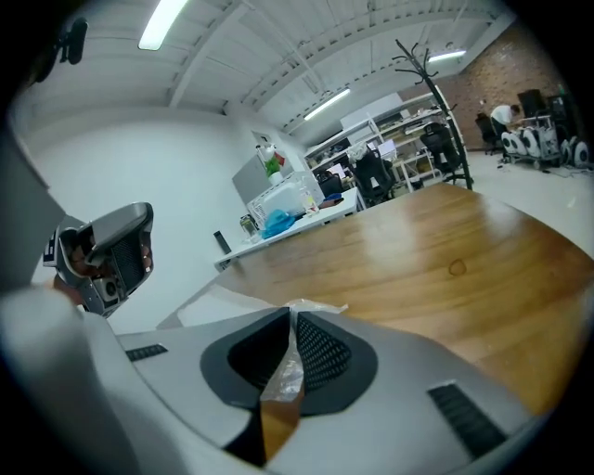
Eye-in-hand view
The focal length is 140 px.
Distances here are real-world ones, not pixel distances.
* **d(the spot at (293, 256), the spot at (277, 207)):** 0.51 m
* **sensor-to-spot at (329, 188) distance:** 2.30 m
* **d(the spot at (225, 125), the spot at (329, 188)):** 1.93 m
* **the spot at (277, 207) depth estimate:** 0.84 m
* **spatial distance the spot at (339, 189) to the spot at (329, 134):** 3.01 m
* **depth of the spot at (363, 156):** 1.63 m
